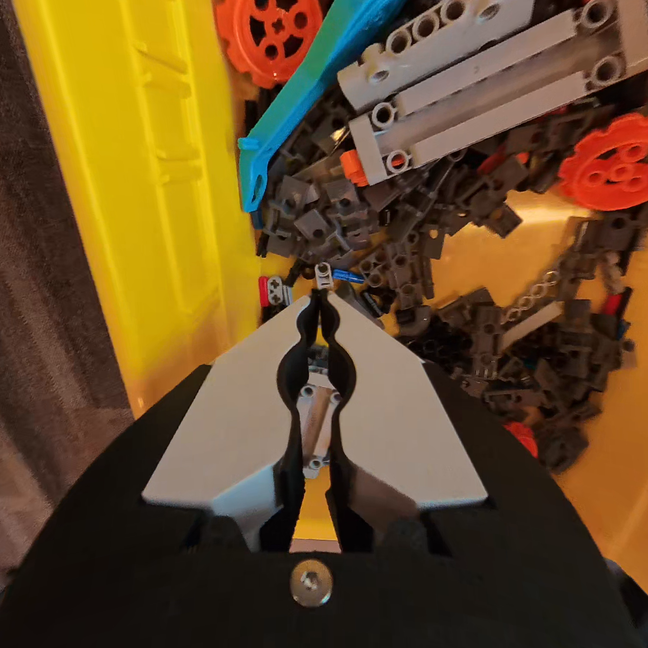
Operator: How much farther away does pixel (354, 408) sit than pixel (583, 620) in m?
Robot: roughly 0.034 meters
Operator: From where this photo was taken, how far away is pixel (362, 428) in m?
Robot: roughly 0.077 meters
Operator: What's the camera depth reading for pixel (6, 470) in m?
Robot: roughly 1.308 meters
Operator: Find the real distance, not the image one, between pixel (362, 428) and pixel (256, 183). (in m)
Robot: roughly 0.123 meters
Operator: Which has the larger depth value, pixel (256, 183) or pixel (583, 88)?
Robot: pixel (256, 183)
Operator: Using depth, how far is pixel (618, 112) from pixel (583, 620) in m?
Robot: roughly 0.168 meters
Operator: Estimate how far pixel (354, 408) lies from pixel (583, 88) in the physical scene. (in m)
Robot: roughly 0.121 meters
